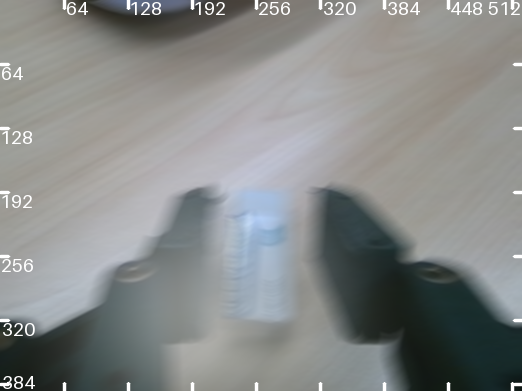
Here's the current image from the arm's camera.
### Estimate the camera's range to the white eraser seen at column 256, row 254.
110 mm

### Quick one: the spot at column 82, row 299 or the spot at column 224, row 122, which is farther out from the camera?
The spot at column 224, row 122

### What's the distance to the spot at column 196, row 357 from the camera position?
101 mm

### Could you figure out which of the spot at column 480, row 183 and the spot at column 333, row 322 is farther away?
The spot at column 480, row 183

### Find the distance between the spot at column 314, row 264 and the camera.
120 mm

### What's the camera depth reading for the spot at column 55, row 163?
128 mm

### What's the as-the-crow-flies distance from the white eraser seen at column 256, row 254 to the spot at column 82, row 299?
56 mm

